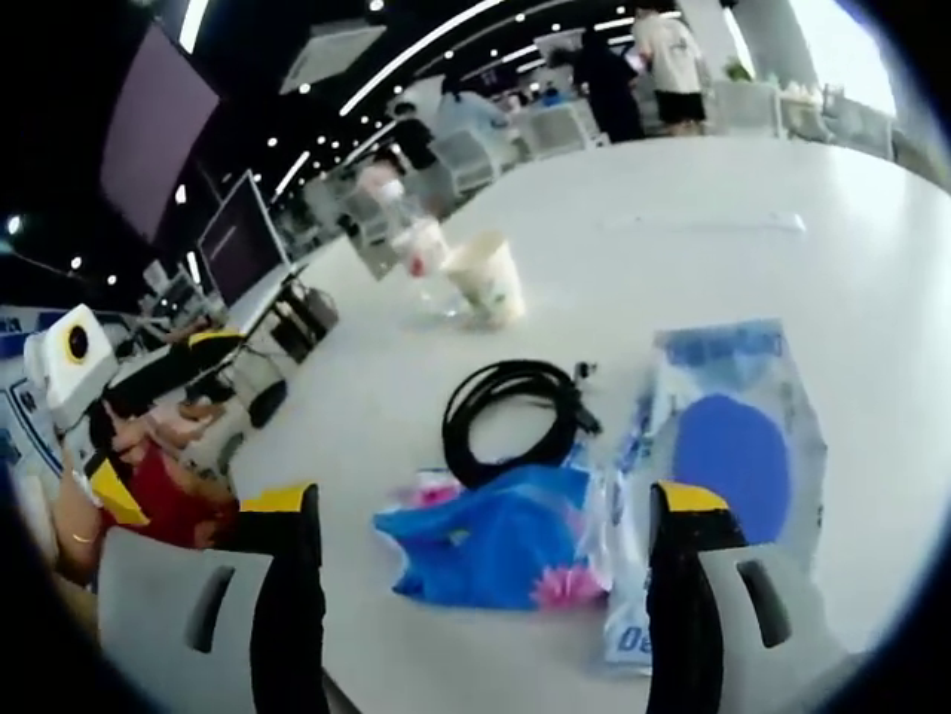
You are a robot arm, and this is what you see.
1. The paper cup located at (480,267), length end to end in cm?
9.2
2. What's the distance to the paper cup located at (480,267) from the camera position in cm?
27.1
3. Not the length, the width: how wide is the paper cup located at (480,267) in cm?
5.5
